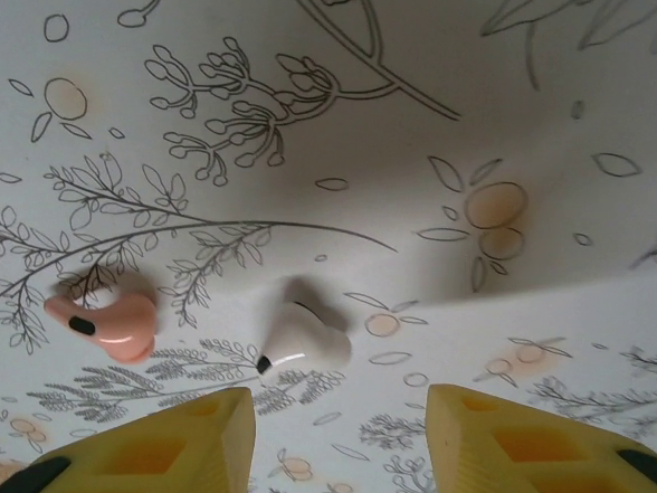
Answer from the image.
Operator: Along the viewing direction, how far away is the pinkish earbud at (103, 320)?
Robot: Judging by eye, the pinkish earbud at (103, 320) is 10.9 cm from the camera.
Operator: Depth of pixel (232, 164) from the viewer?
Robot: From the viewpoint of this photo, pixel (232, 164) is 9.5 cm away.
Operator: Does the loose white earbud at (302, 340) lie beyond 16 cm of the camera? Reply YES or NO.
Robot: NO
